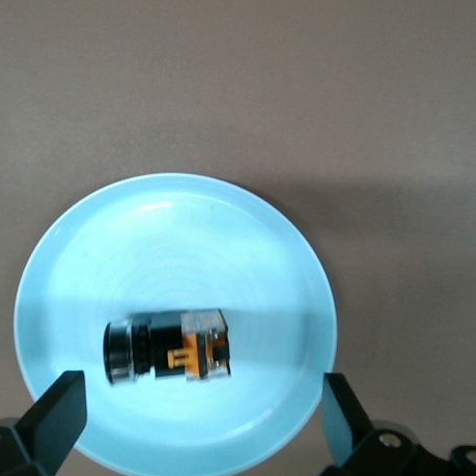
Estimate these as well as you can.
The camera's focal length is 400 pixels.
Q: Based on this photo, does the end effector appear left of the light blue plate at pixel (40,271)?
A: No
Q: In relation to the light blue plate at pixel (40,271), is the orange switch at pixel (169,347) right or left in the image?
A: right
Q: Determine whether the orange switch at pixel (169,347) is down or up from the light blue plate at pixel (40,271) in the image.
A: down
